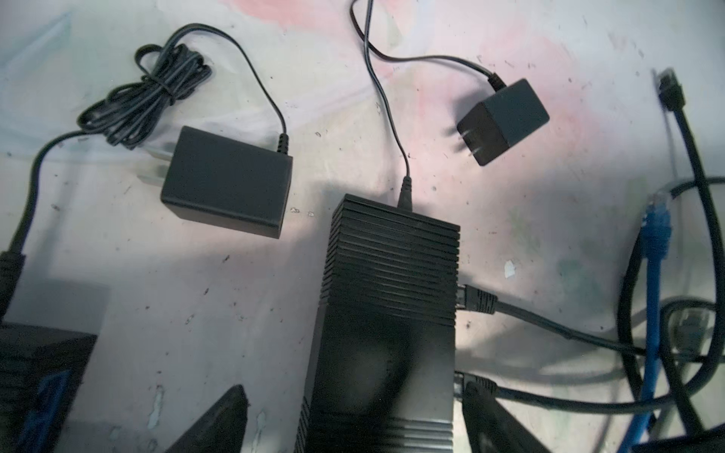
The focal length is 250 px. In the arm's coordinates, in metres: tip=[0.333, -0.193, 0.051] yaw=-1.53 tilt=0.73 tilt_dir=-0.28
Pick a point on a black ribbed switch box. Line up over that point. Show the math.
Black ribbed switch box: pixel (378, 384)
Spot straight below the gripper: (341, 383)
Error right in the image ≈ 0.017 m
Error up in the image ≈ -0.002 m
Image right, in the arm's axes = (cos(yaw), sin(yaw)) = (cos(-1.53), sin(-1.53)) = (0.041, -0.999)
Image up, in the arm's axes = (-sin(yaw), cos(yaw)) = (0.999, 0.041)
Move = error right × image right + error up × image up = 0.017 × (0.041, -0.999) + (-0.002) × (0.999, 0.041) = (-0.001, -0.017) m
New position = tip + move = (0.333, -0.193) + (-0.001, -0.017) = (0.332, -0.210) m
Distance to move = √((-0.001)² + (-0.017)²) = 0.017 m
Lined up before moving (within 0.02 m)? 0.017 < 0.02, so yes
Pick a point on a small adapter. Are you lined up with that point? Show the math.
Small adapter: pixel (502, 120)
Spot straight below the gripper: (341, 383)
Error right in the image ≈ 0.107 m
Error up in the image ≈ 0.139 m
Image right, in the arm's axes = (cos(yaw), sin(yaw)) = (cos(-1.53), sin(-1.53)) = (0.041, -0.999)
Image up, in the arm's axes = (-sin(yaw), cos(yaw)) = (0.999, 0.041)
Move = error right × image right + error up × image up = 0.107 × (0.041, -0.999) + 0.139 × (0.999, 0.041) = (0.143, -0.101) m
New position = tip + move = (0.333, -0.193) + (0.143, -0.101) = (0.476, -0.294) m
Distance to move = √(0.143² + (-0.101)²) = 0.175 m
Lined up (within 0.02 m)? 0.175 ≥ 0.02, so no
